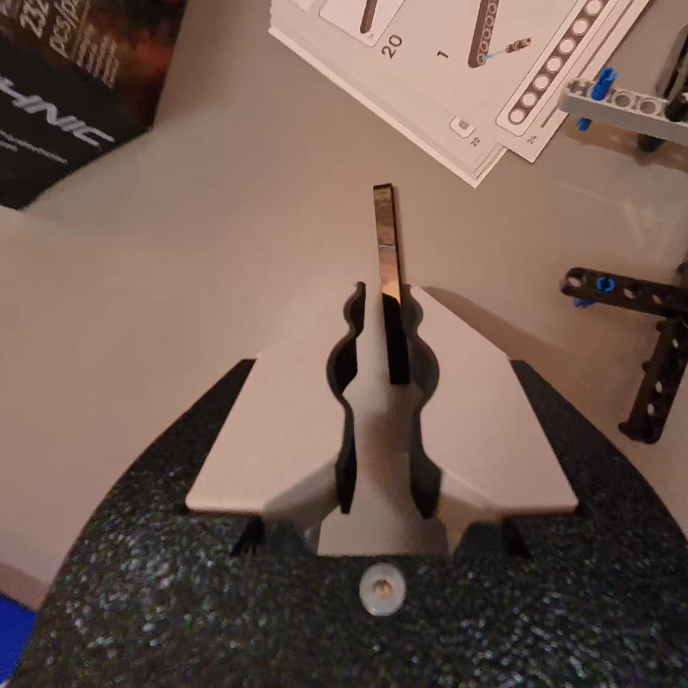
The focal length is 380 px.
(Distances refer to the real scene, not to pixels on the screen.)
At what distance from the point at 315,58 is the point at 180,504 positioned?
191 mm

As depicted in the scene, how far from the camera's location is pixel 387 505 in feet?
0.560

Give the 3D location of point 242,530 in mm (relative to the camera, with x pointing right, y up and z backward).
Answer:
(-15, -29, -64)

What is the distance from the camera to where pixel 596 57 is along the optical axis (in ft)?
0.451

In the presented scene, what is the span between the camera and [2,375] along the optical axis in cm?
23.2

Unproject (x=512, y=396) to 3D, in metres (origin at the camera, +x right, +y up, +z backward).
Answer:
(0.038, -0.012, -0.082)

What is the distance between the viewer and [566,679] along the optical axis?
42 millimetres

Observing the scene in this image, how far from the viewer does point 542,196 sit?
0.482ft

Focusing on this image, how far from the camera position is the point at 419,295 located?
12.1 cm

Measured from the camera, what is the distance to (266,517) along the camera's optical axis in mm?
66

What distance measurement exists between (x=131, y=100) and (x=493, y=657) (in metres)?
0.236

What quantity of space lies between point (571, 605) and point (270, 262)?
167mm

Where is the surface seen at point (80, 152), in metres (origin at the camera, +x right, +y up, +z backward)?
(-0.128, 0.095, -0.201)

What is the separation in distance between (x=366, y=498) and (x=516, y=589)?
13.0 centimetres

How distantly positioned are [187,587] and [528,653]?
43 millimetres

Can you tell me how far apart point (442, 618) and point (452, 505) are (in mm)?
23

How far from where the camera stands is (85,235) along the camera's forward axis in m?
0.213

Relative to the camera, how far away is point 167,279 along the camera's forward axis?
200 millimetres
